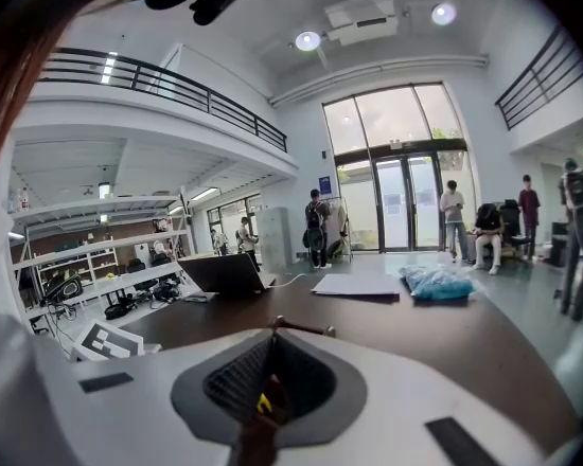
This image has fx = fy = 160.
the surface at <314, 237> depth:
3.37 meters
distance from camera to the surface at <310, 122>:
3.92 meters
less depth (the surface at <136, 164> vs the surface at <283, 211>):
the surface at <136, 164>
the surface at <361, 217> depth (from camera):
4.01 meters
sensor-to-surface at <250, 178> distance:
4.41 meters
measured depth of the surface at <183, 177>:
3.18 meters
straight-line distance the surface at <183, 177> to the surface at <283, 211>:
2.63 meters
